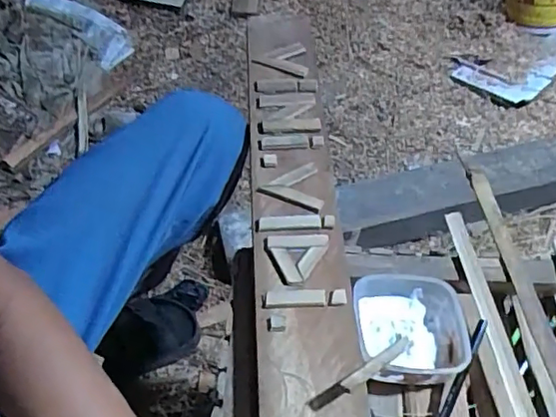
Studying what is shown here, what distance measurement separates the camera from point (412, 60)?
134.2 centimetres

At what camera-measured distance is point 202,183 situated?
61.7cm

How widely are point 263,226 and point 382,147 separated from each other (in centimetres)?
71.1

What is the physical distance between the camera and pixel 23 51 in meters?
1.251

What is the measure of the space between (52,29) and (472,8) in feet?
3.331

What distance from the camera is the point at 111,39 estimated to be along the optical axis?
4.265 feet

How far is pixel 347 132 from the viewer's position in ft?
3.938

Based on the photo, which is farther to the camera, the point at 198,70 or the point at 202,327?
the point at 198,70

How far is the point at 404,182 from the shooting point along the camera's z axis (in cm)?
103.4

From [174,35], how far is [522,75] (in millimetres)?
792

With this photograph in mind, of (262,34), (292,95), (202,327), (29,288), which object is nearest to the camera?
(29,288)

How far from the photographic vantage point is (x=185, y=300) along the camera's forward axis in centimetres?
91.9

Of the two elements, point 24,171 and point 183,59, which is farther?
point 183,59

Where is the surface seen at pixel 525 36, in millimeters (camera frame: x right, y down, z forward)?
(580, -403, 1358)

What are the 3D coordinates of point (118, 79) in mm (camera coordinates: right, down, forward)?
(-349, -282, 1244)

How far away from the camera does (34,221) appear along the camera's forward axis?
0.553 meters

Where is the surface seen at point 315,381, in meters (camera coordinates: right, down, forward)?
(0.030, 0.136, 0.450)

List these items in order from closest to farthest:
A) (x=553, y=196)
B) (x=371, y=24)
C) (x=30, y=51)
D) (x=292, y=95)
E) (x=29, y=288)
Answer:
(x=29, y=288) → (x=292, y=95) → (x=553, y=196) → (x=30, y=51) → (x=371, y=24)

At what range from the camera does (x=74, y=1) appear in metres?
1.377

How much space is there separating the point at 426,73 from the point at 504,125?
0.697ft

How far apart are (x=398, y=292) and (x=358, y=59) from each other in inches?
36.49

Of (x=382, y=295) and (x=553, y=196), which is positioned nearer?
(x=382, y=295)

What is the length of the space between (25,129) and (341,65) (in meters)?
0.711
